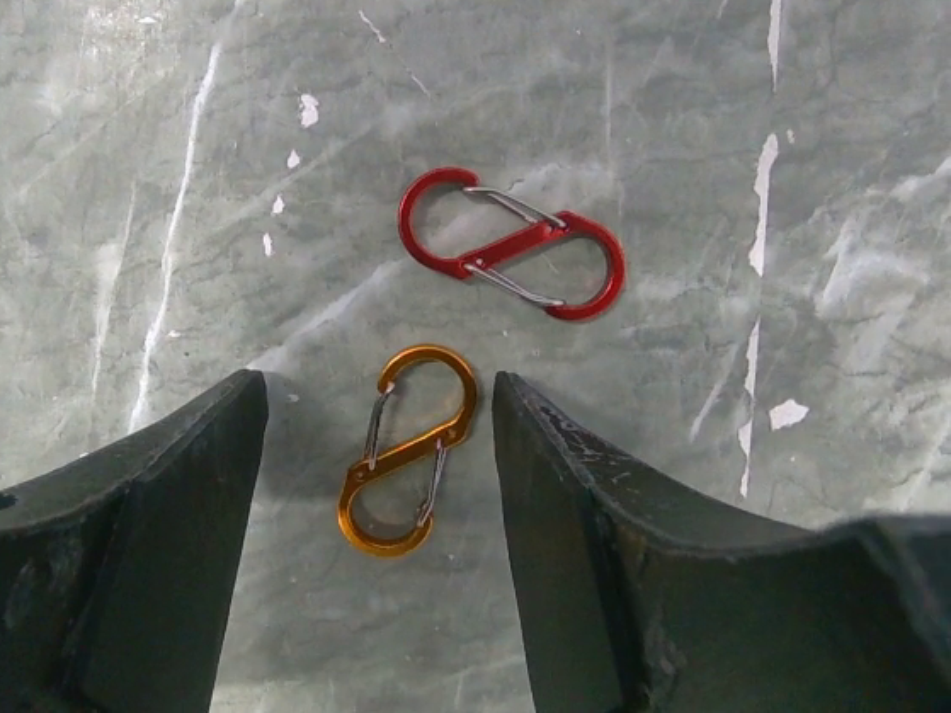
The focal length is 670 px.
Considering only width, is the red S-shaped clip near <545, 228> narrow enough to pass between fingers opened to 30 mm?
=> yes
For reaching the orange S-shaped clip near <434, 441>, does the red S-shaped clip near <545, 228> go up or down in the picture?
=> down
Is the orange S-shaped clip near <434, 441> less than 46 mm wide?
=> yes
